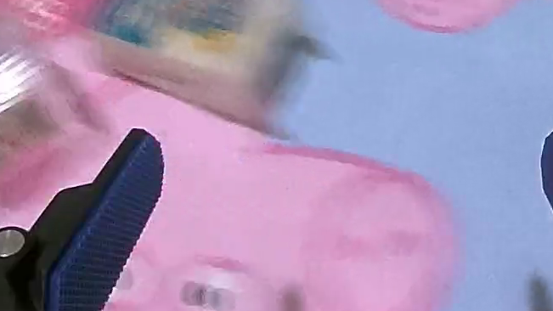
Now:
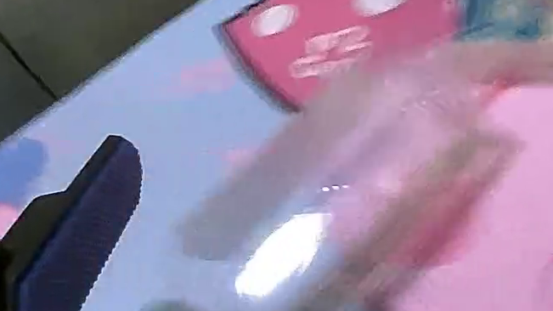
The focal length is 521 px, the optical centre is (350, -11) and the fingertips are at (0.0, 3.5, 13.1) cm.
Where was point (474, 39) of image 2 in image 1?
[97, 31]
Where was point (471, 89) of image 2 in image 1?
[93, 74]
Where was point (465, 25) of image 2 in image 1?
[106, 18]
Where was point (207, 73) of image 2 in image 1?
out of view
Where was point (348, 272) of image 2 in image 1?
out of view
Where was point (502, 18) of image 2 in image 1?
[129, 19]
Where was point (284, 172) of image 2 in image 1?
out of view
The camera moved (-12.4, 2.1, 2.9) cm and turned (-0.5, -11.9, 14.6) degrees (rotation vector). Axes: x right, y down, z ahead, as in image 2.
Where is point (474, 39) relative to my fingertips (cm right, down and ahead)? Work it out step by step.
Same point in image 1: (97, 31)
Lens distortion: too large to triangulate
Depth by eye ≈ 23.5 cm
Right of the camera = (x − centre x) × depth / focal length = (474 − 350) × 23.5 / 521 = 5.6 cm
Down from the camera = (y − centre y) × depth / focal length = (39 − (-11)) × 23.5 / 521 = 2.3 cm
From the fingertips = (right, down, depth) − fingertips = (5.6, 2.3, 23.5) − (0.0, 3.5, 13.1) = (5.6, -1.2, 10.4) cm
Between the fingers? no
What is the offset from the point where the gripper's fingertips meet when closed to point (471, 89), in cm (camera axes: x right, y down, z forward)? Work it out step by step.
Same point in image 1: (93, 74)
Lens distortion: too large to triangulate
Depth by eye ≈ 25.4 cm
Right of the camera ≈ 6.1 cm
Down from the camera ≈ 5.1 cm
From the fingertips = (right, down, depth) − fingertips = (6.1, 5.1, 25.4) − (0.0, 3.5, 13.1) = (6.1, 1.6, 12.3) cm
Between the fingers? no
